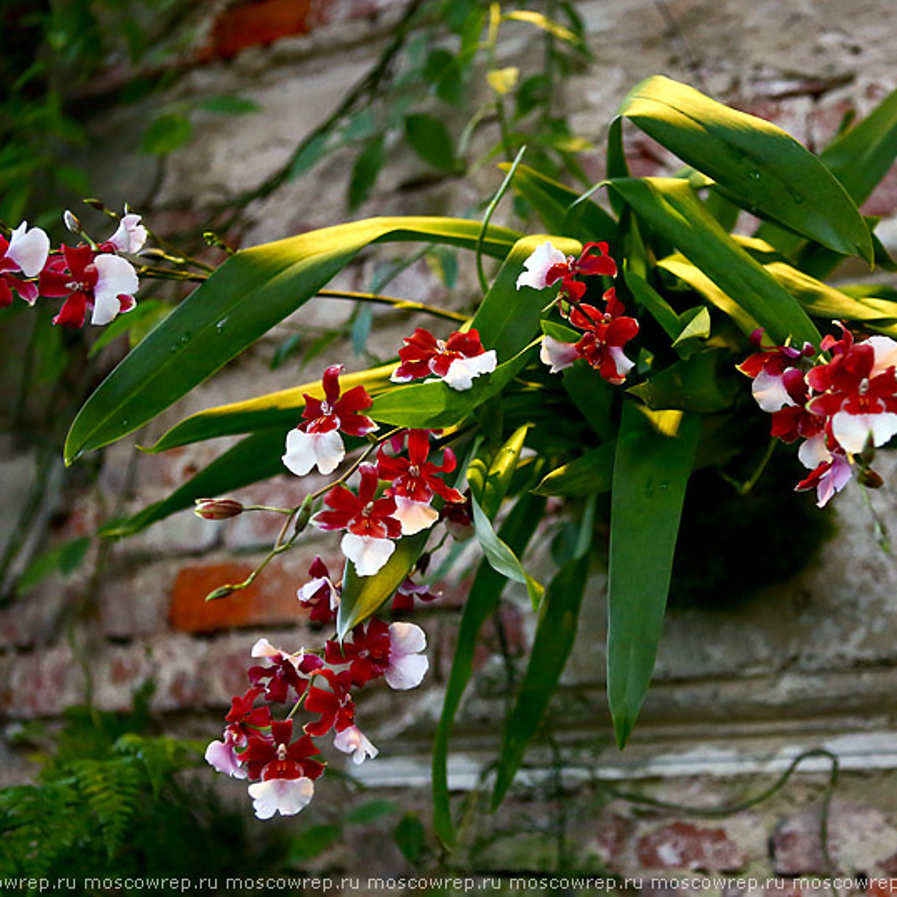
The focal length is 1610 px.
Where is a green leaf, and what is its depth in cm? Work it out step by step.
Location: (242, 315)
Opposite edges: (65, 439), (479, 222)
Span in pixels = sqrt((479 - 65)^2 + (439 - 222)^2) = 467 px
Real span: about 27.2 cm
Distance = focal length * real span / span in pixels = 1610 * 27.2 / 467 = 93.8 cm
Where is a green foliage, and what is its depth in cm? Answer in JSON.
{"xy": [587, 410], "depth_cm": 101.8}
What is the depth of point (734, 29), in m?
1.473
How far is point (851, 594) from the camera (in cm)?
124.9
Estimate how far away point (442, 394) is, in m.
0.912
